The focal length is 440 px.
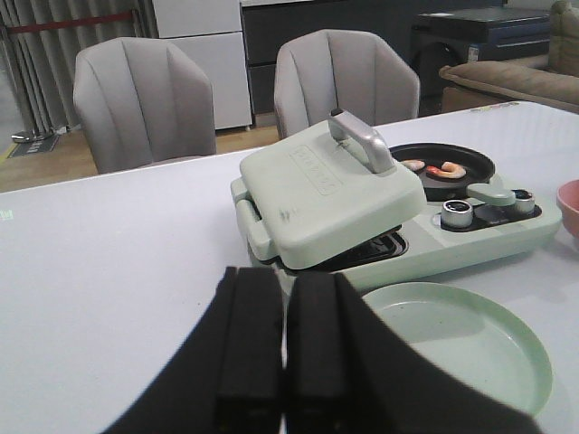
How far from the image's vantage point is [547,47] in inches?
84.23

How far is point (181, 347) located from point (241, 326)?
13 millimetres

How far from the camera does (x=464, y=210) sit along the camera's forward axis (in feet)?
1.657

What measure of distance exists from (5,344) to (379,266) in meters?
0.404

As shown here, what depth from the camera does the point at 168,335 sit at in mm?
471

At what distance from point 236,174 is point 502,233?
49.3cm

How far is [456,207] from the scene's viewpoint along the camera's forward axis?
506 millimetres

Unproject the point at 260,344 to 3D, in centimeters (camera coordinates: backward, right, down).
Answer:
(-8.3, -0.6, 2.8)

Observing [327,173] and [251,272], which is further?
[327,173]

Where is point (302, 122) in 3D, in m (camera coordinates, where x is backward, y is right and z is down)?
(-1.412, 0.039, -0.237)

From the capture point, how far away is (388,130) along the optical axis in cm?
100.9

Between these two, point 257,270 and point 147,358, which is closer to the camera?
point 257,270

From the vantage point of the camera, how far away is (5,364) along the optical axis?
44.9 centimetres

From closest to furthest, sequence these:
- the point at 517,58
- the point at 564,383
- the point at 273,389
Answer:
the point at 273,389, the point at 564,383, the point at 517,58

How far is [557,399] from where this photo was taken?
37.0cm

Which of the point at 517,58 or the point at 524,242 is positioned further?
the point at 517,58

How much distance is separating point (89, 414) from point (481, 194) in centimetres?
44.8

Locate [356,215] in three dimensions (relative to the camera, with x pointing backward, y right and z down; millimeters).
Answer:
(-436, 65, 18)

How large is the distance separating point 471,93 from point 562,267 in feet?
4.699

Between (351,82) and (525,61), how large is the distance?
106.0cm

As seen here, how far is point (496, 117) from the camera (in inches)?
41.02

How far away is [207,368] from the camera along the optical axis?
0.073 metres

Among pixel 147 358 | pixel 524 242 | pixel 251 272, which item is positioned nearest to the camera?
pixel 251 272
